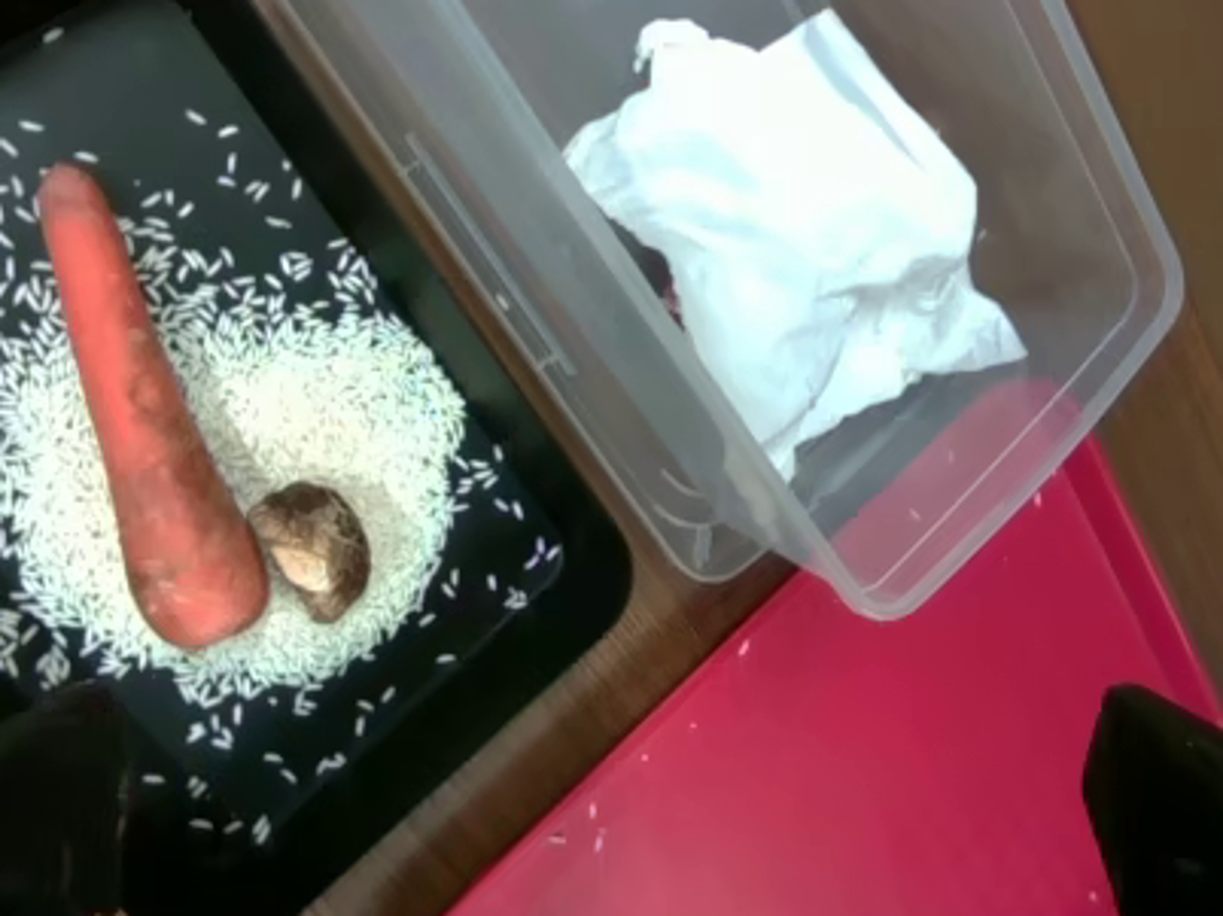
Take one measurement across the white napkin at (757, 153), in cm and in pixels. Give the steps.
Physical size ≈ 17.1 cm
Opposite edges: (669, 22), (911, 380)
Size in the image = √((911 - 669)² + (380 - 22)²) = 432 px
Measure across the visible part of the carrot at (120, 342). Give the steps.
Physical size ≈ 14.6 cm
Opposite edges: (61, 165), (219, 641)
Size in the image = √((219 - 61)² + (641 - 165)²) = 502 px
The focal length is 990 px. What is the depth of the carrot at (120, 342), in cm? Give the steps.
Depth = focal length × physical size / size in the image = 990 × 14.6 / 502 = 28.8 cm
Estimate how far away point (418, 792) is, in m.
0.319
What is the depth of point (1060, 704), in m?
0.496
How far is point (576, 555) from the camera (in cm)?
36.9
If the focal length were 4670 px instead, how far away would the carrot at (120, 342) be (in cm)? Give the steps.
Depth = focal length × physical size / size in the image = 4670 × 14.6 / 502 = 135.8 cm
